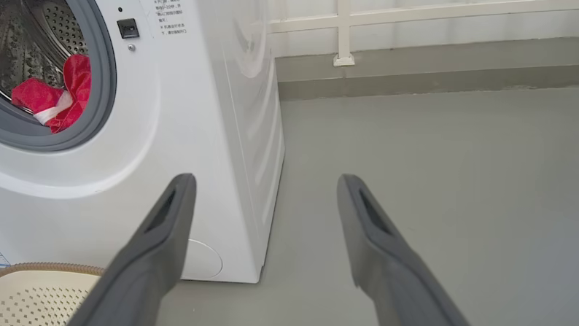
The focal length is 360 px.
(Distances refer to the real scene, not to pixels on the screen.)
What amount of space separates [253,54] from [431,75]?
734mm

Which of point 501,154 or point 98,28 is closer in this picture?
point 98,28

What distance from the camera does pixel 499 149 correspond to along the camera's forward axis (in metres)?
0.891

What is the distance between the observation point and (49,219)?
1.906 feet

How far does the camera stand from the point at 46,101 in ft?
1.775

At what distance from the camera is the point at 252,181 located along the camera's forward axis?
58.6 centimetres

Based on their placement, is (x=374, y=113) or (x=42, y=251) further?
(x=374, y=113)

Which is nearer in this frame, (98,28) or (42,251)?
(98,28)

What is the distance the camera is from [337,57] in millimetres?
1197

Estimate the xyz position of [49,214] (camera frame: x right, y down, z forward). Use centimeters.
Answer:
(-40.7, 8.8, 57.4)

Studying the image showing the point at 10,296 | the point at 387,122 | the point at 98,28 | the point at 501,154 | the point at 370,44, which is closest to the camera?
the point at 98,28

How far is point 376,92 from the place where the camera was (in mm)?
1165

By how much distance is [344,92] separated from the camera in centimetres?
117.6

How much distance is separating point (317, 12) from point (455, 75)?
47.4 centimetres

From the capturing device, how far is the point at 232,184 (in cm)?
49.3

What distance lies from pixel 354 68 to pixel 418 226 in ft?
2.095

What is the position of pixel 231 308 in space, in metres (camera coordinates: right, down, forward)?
(-0.099, 0.244, 0.619)

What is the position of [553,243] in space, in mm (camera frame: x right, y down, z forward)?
(451, 137, 664)

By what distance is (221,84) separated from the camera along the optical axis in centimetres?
42.6

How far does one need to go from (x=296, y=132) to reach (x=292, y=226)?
0.355 metres

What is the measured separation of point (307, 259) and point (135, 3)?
1.700 feet

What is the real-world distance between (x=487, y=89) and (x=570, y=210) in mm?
513

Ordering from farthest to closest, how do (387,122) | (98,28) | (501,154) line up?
(387,122) → (501,154) → (98,28)
